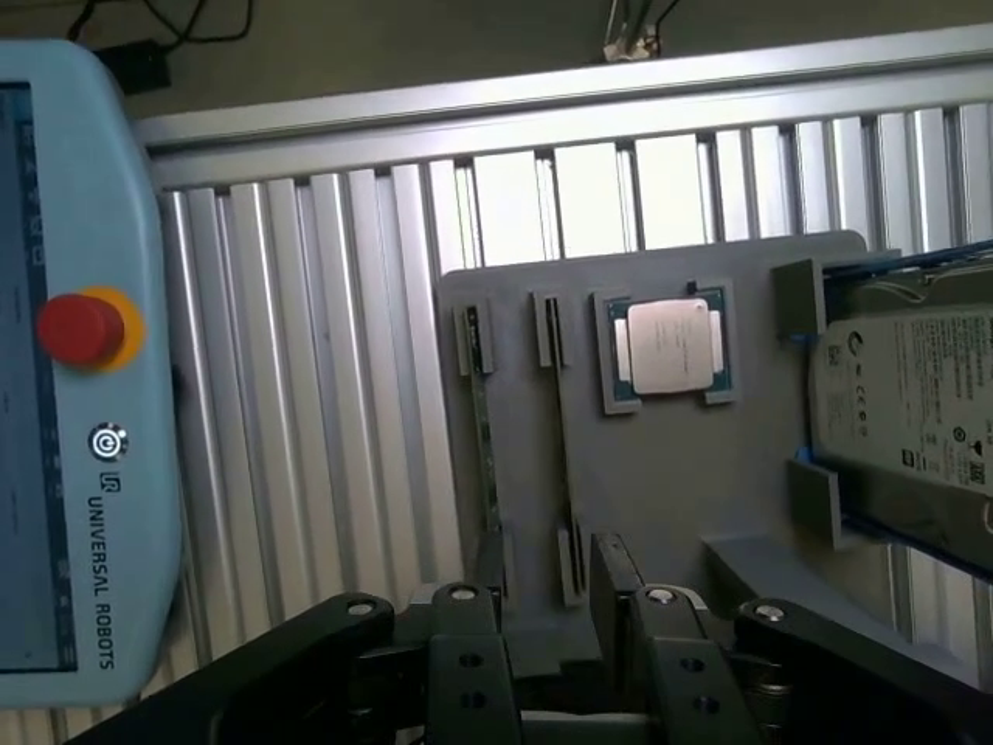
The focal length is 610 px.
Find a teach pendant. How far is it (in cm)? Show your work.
Pixel: (76, 374)
Edges: (90, 53), (90, 705)
Size in pixels = 705 - 53 = 652 px
Actual size ≈ 29.0 cm
Distance = focal length * actual size / size in pixels = 610 * 29.0 / 652 = 27.1 cm
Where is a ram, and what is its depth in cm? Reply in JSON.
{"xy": [562, 449], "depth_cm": 29.5}
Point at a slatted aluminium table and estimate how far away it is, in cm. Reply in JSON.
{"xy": [311, 387], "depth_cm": 30.8}
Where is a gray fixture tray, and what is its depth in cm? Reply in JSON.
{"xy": [512, 311], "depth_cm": 29.6}
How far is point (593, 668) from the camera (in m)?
0.270
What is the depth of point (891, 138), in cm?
29.8
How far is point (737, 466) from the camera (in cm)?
29.7
